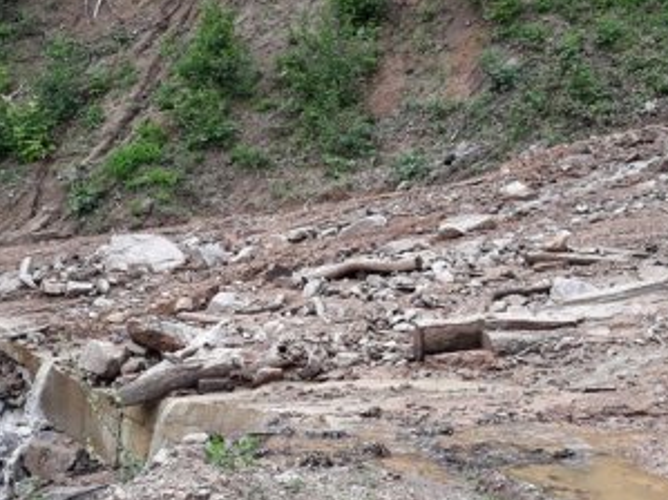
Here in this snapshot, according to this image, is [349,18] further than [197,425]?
Yes

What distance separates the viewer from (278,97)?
14.0 metres

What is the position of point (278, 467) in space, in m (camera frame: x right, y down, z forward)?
(-0.25, 0.96, 5.58)

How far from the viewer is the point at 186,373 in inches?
296

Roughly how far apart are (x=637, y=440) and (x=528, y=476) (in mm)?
735

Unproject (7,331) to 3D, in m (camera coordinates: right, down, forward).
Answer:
(-2.50, 0.63, 9.73)

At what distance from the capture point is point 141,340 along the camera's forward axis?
8522 mm

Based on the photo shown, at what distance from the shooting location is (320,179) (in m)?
12.8

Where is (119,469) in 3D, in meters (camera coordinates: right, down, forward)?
(-1.32, 1.36, 7.79)

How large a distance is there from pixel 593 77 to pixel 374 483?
804cm

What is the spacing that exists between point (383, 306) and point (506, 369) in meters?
1.46

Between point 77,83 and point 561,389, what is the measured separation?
1005 centimetres

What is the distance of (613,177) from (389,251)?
2161mm

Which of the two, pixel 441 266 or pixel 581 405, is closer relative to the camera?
pixel 581 405

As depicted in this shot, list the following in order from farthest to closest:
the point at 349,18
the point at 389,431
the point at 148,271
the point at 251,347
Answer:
the point at 349,18 → the point at 148,271 → the point at 251,347 → the point at 389,431

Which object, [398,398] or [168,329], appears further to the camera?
[168,329]

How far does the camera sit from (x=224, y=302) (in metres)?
9.25

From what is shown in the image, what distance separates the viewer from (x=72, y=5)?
16609 mm

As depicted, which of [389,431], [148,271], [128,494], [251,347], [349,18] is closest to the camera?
[128,494]

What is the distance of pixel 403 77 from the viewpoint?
13631 millimetres

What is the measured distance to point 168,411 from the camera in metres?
7.26

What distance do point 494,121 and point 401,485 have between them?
770 cm

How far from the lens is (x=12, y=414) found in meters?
9.38
